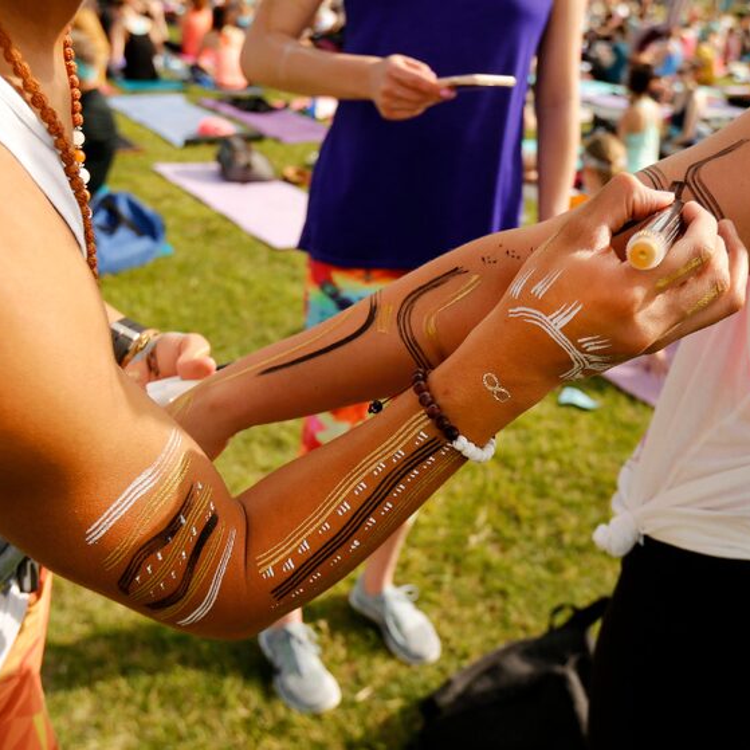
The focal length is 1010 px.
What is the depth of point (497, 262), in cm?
110.0
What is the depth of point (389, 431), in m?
0.927
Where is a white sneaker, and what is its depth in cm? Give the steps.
Pixel: (400, 621)
Endpoints: (357, 581), (438, 659)
Apparent size = √((438 - 357)² + (659 - 581)²) = 112 px
Real size ≈ 21.9 cm
Distance from the camera = focal length · real size / apparent size = 1010 · 21.9 / 112 = 197.5 cm
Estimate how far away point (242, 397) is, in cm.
111.4
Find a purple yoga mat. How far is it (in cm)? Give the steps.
Pixel: (244, 201)
Endpoints: (154, 164), (302, 226)
Apparent size = √((302 - 154)² + (226 - 164)²) = 160 px
Real size ≈ 70.8 cm
Distance from the camera = focal length · real size / apparent size = 1010 · 70.8 / 160 = 446.9 cm
